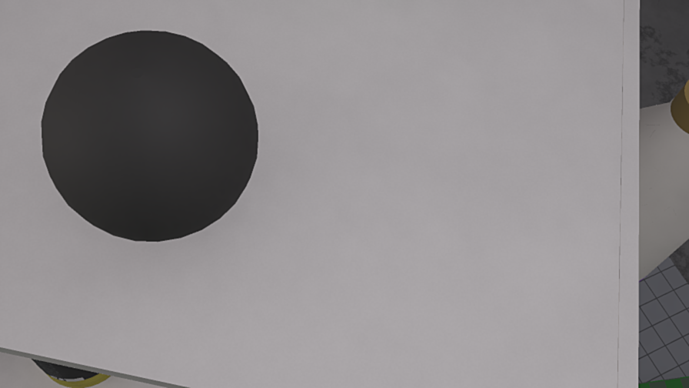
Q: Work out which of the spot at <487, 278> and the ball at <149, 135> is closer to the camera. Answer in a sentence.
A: The ball at <149, 135> is closer.
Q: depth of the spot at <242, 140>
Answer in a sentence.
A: The camera is 9.4 inches from the spot at <242, 140>.
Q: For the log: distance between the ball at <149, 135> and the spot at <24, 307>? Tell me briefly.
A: Around 3.3 inches, point to point.
